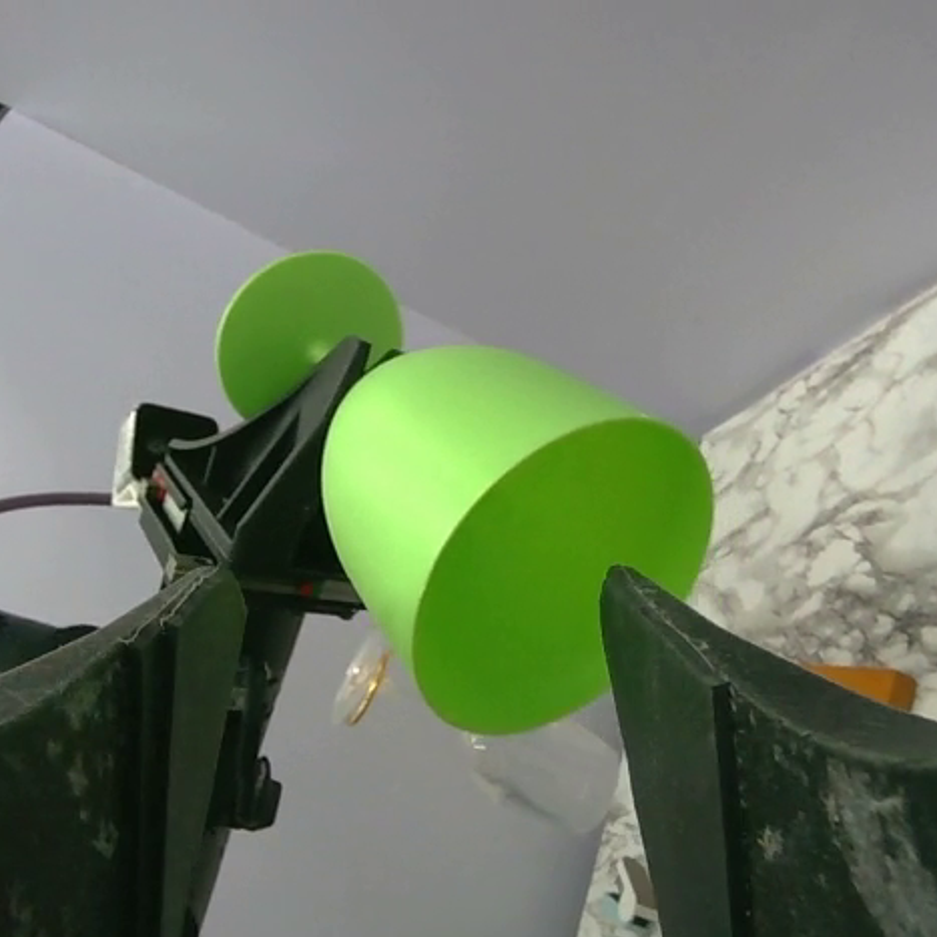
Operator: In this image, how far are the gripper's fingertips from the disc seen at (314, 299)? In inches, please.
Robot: 6.6in.
